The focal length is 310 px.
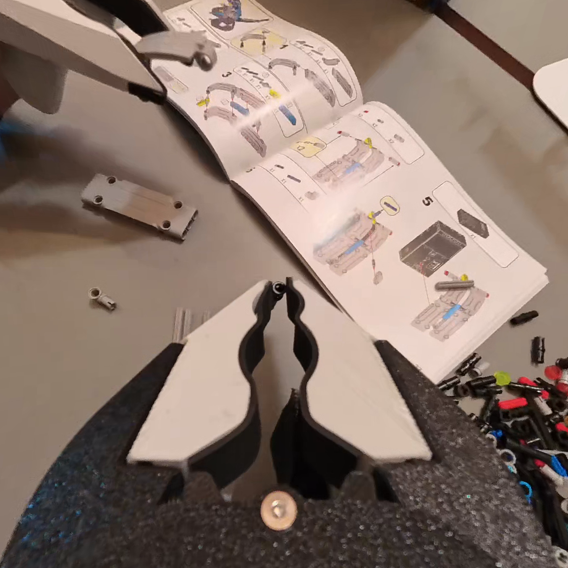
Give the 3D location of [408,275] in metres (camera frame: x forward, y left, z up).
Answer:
(0.199, -0.079, 0.003)

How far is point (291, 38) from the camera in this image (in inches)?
10.33

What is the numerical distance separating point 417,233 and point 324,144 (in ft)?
0.295

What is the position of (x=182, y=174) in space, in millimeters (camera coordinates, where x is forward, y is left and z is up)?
(226, 71, 74)

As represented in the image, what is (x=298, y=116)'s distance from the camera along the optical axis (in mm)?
235

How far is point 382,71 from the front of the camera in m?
0.279

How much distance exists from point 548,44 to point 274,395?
0.394 m

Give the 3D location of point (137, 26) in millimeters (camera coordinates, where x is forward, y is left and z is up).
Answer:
(161, 70, 121)

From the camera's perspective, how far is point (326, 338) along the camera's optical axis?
9.5 centimetres

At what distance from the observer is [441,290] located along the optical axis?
0.197 metres

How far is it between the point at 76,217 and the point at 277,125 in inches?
5.89

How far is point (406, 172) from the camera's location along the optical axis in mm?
223

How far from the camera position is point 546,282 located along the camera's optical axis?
205 millimetres

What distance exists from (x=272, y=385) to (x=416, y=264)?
0.395 ft

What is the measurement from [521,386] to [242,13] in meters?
0.356

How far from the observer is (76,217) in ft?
0.679

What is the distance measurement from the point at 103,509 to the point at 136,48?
0.178 m

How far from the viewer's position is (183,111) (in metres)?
0.222
